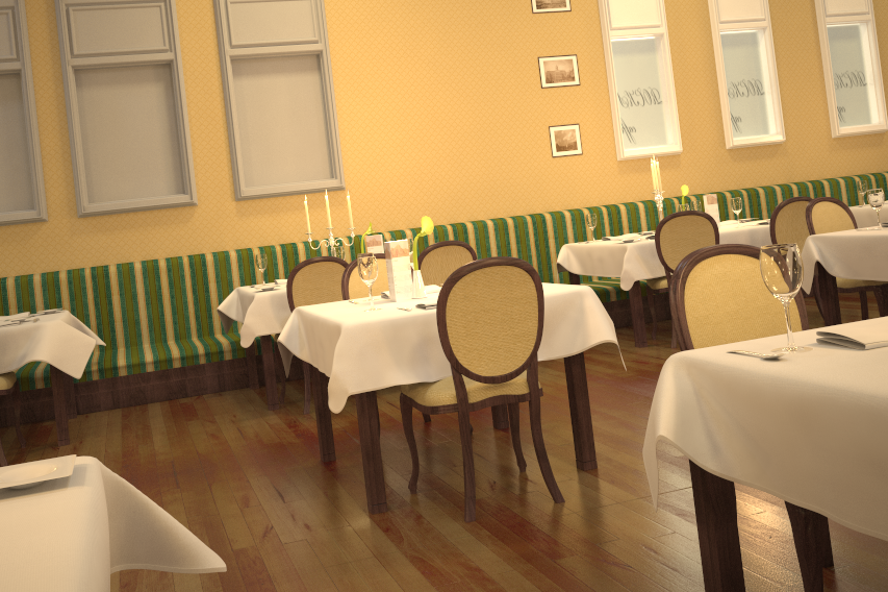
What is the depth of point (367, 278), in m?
4.42
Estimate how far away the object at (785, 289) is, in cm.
200.4
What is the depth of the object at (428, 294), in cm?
450.6
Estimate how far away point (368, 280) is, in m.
3.93
